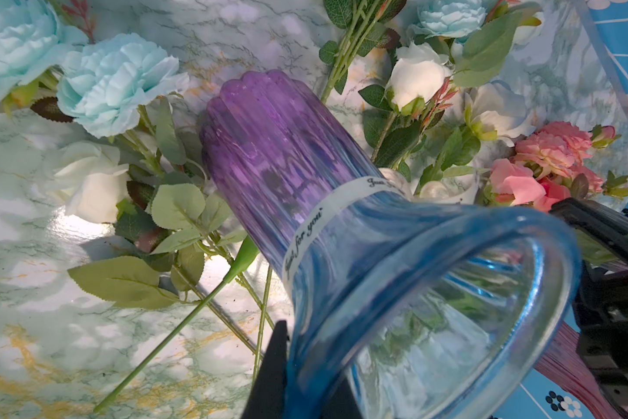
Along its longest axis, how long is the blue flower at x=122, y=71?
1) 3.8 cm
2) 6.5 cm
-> 2
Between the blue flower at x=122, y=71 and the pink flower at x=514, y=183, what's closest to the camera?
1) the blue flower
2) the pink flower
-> 1
